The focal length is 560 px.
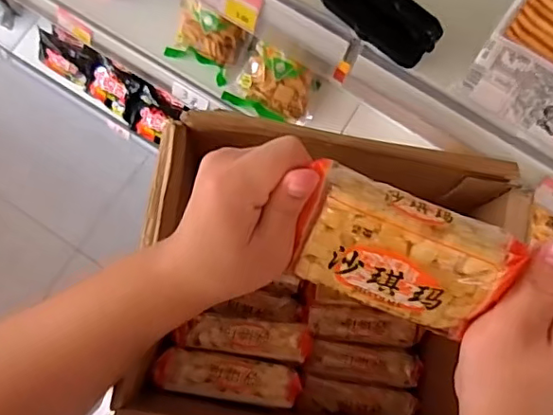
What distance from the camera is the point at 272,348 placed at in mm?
490

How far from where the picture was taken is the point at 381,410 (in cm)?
54.5

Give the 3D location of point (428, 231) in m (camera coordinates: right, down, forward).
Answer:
(0.083, 0.013, 0.305)

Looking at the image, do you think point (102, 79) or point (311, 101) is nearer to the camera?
point (311, 101)

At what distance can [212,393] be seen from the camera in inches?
18.40

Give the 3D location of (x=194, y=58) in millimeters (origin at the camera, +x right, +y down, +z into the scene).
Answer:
(-134, -244, 917)

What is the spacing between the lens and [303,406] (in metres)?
0.545

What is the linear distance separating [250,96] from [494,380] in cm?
68.3

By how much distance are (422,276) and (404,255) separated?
0.62 inches

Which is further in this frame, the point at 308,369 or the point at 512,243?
the point at 308,369

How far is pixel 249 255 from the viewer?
0.319 m

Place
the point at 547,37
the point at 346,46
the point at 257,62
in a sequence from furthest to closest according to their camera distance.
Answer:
1. the point at 257,62
2. the point at 346,46
3. the point at 547,37

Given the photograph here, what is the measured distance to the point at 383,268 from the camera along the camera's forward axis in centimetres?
31.3

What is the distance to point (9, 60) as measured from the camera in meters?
1.484

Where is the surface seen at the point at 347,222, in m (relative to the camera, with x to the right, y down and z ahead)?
(0.038, 0.008, 0.306)

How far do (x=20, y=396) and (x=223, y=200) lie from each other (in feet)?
0.634

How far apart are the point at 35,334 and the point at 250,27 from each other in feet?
1.142

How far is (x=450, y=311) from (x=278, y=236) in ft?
0.355

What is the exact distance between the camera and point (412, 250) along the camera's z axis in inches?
12.10

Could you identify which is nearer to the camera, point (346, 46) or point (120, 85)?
point (346, 46)

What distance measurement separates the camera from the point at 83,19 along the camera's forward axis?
0.955m

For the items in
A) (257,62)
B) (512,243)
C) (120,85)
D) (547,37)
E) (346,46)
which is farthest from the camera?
(120,85)

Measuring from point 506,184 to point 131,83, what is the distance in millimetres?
1071
